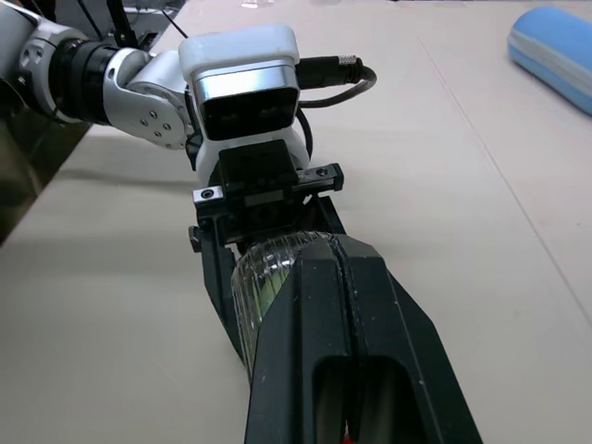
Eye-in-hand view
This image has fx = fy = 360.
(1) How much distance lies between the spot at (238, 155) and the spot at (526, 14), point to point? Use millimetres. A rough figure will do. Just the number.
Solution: 439
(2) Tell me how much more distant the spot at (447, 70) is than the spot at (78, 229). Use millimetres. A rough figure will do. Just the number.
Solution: 211
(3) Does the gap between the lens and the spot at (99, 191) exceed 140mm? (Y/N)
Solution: Y
